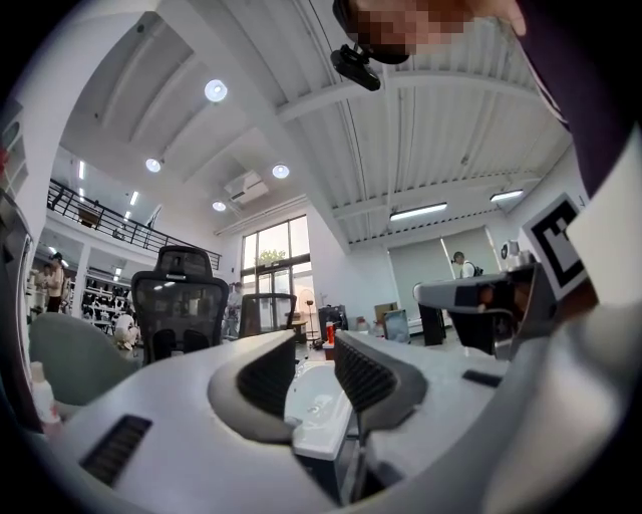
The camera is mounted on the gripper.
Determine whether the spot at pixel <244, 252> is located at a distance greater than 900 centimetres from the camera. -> No
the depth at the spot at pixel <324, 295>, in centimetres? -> 426.4 centimetres
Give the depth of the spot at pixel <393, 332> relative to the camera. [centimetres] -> 308.5 centimetres
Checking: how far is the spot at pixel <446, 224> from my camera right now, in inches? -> 148.3 inches
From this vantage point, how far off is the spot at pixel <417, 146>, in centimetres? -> 151.4 centimetres
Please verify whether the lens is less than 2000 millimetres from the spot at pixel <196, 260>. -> Yes
